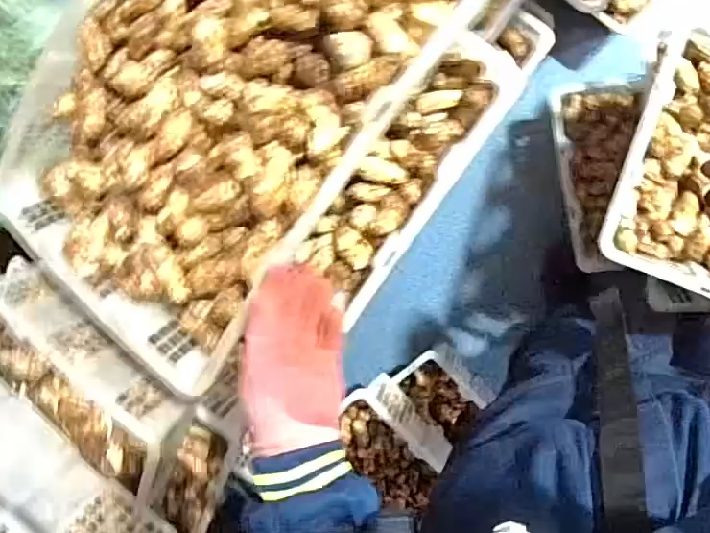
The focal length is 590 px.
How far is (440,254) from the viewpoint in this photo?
4.078 ft

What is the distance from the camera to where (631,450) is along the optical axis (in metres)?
0.371

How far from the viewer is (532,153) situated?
3.897ft

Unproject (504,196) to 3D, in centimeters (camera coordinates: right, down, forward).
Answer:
(30.8, -14.9, 120.9)

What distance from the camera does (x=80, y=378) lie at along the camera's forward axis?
0.619 meters

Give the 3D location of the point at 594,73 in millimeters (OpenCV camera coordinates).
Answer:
(428, -381, 1020)

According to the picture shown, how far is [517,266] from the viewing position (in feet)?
4.102

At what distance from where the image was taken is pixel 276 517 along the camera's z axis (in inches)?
15.08

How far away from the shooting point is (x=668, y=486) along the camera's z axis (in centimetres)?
33.6

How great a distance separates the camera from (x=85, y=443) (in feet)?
2.013

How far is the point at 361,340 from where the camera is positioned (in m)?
1.299
